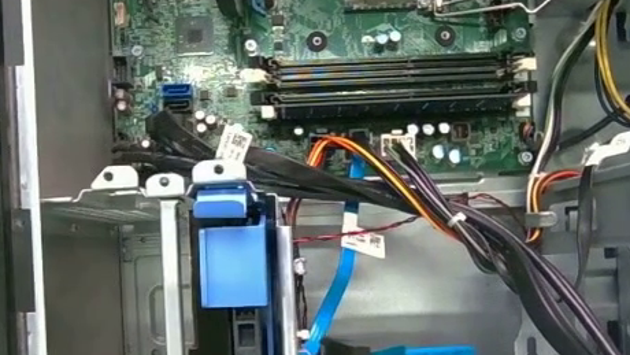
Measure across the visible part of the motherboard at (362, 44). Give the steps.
Actual size ≈ 24.3 cm
Edge pixels: (114, 44), (530, 44)
Apparent size = 530 - 114 = 416 px
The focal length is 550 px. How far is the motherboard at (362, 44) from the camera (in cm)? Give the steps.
Depth = focal length × actual size / apparent size = 550 × 24.3 / 416 = 32.1 cm
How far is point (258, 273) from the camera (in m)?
0.177
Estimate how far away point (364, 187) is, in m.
0.264
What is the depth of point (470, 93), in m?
0.304
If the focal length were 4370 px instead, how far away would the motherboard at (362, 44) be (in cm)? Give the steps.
Depth = focal length × actual size / apparent size = 4370 × 24.3 / 416 = 255.3 cm
